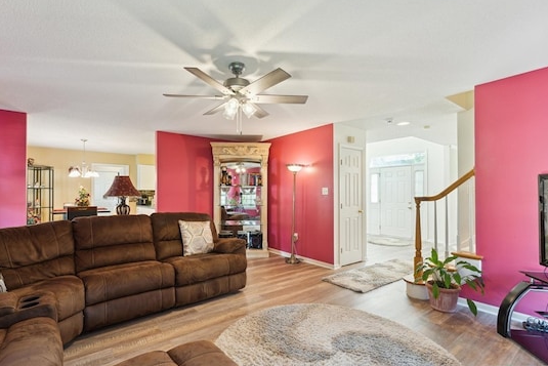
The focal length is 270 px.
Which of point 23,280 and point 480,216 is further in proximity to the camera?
point 480,216

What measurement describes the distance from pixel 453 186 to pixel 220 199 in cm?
380

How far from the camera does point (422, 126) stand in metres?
4.73

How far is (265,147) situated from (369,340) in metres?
3.86

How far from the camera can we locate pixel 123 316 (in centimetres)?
237

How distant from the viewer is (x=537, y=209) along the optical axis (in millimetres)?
2585

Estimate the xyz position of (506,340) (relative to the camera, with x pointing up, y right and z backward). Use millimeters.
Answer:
(-1317, 1920, -2283)

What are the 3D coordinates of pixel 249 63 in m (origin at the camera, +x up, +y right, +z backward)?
(1.04, -0.22, -2.35)

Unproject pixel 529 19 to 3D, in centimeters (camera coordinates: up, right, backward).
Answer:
(106, 166, -188)

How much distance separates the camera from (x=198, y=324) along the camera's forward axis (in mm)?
2451

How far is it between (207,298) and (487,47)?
350 cm

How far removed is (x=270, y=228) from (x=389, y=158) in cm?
421

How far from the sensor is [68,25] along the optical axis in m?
1.76

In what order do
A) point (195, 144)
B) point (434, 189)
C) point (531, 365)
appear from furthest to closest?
point (434, 189), point (195, 144), point (531, 365)

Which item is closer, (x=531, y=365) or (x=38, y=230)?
(x=531, y=365)

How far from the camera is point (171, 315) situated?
2638 mm

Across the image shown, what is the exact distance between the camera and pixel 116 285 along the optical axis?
7.66 feet

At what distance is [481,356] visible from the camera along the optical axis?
205 cm

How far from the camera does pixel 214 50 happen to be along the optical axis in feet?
7.01

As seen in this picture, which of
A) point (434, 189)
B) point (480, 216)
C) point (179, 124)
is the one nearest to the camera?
point (480, 216)

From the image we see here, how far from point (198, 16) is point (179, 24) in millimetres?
159

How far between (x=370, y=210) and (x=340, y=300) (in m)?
5.41

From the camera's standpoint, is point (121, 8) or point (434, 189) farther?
point (434, 189)
